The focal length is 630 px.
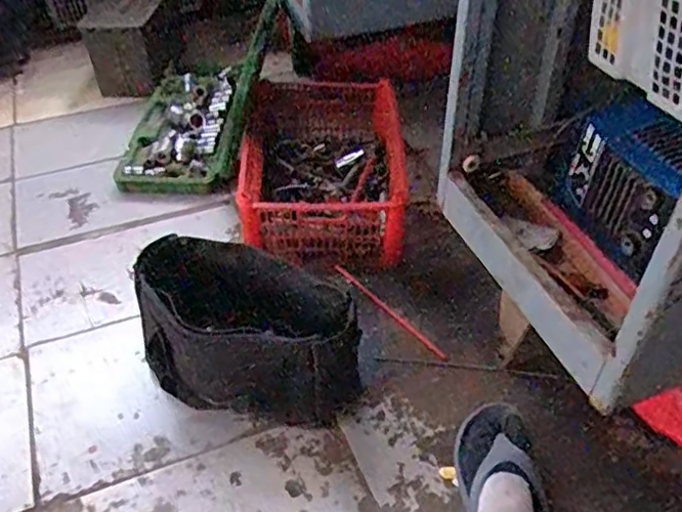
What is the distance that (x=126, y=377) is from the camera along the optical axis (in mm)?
968

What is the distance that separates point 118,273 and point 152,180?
0.249 meters

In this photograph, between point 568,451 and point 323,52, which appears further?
point 323,52

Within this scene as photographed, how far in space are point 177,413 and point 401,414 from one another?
327 millimetres

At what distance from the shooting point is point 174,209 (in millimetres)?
1232

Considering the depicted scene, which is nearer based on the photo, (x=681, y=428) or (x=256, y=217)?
(x=681, y=428)

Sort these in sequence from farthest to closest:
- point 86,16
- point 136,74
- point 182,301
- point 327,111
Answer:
point 136,74, point 86,16, point 327,111, point 182,301

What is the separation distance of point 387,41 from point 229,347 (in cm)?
74.6

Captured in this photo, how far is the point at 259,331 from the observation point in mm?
960

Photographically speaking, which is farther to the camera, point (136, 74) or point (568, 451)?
point (136, 74)

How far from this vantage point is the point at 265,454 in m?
0.881

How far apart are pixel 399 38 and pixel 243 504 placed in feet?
3.122

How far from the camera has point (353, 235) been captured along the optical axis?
1110 millimetres

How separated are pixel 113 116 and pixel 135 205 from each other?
0.352 metres

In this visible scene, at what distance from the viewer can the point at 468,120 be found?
2.858ft

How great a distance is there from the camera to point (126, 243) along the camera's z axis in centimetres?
115.1

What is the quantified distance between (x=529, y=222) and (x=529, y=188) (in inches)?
1.97

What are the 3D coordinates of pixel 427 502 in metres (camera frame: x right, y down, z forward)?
(0.112, 0.320, 0.824)

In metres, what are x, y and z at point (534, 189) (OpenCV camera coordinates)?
(0.278, -0.095, 0.914)

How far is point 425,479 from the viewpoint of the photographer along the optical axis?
85.0 cm

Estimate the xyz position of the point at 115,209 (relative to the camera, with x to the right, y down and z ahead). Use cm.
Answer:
(-44.1, -9.1, 124.0)

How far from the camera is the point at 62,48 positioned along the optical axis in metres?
1.660

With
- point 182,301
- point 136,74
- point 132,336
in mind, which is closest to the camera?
point 182,301
